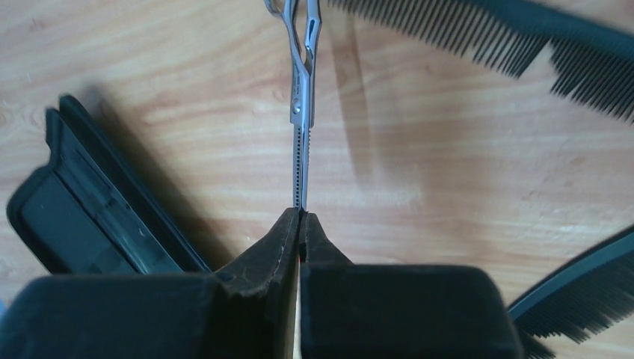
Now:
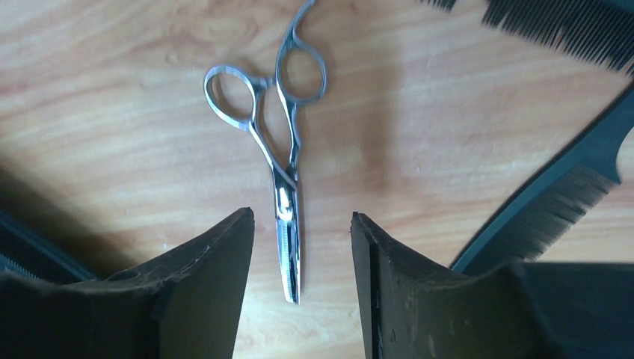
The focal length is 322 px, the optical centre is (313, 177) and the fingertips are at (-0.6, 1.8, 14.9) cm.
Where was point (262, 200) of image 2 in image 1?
[330, 216]
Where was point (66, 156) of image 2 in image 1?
[193, 155]
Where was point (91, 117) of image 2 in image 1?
[215, 130]
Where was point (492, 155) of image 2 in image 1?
[553, 215]
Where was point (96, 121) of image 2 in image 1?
[218, 133]
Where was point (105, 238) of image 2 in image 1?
[207, 222]
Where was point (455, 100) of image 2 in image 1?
[516, 158]
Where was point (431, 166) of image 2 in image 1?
[486, 214]
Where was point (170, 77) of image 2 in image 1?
[274, 108]
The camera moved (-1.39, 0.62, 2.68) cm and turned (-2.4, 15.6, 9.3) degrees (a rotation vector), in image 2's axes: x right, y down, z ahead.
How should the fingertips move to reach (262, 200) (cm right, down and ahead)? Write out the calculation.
Same point in image 1: (330, 216)
Lens distortion: small
Corrected for the turn = (330, 216) rotated by (2.4, -15.6, -9.3) degrees = (247, 207)
Shift in x = 247 - 262 = -15 px
Pixels from centre = 247 - 313 = -66 px
Depth = (focal length · move right - pixels from centre · move ahead) / shift = (322 · (-1.39) - (-66) · 2.68) / (-15) = (-447.58 - (-176.88)) / (-15) = -270.7 / (-15) = 18.0 cm
Right of the camera = (x - centre x) · depth / focal length = (262 - 313) · 18.0 / 322 = -2.9 cm
Down from the camera = (y - centre y) · depth / focal length = (200 - 177) · 18.0 / 322 = 1.3 cm
Offset = (right, down, depth) - fingertips = (-2.9, 1.3, 18.0) - (-0.6, 1.8, 14.9) = (-2.3, -0.5, 3.1) cm
Between the fingers? no
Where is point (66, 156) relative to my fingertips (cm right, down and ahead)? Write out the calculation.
Same point in image 1: (193, 155)
Lens distortion: small
Corrected for the turn = (193, 155) rotated by (2.4, -15.6, -9.3) degrees = (75, 168)
Shift in y = 168 - 156 = 12 px
Pixels from centre = 168 - 177 = -9 px
Depth = (focal length · move down - pixels from centre · move ahead) / shift = (322 · 0.62 - (-9) · 2.68) / 12 = (199.64 - (-24.12)) / 12 = 223.76 / 12 = 18.6 cm
Right of the camera ≈ -14.5 cm
Down from the camera ≈ -1.2 cm
Offset = (right, down, depth) - fingertips = (-14.5, -1.2, 18.6) - (-0.6, 1.8, 14.9) = (-13.9, -3.0, 3.7) cm
Between the fingers? no
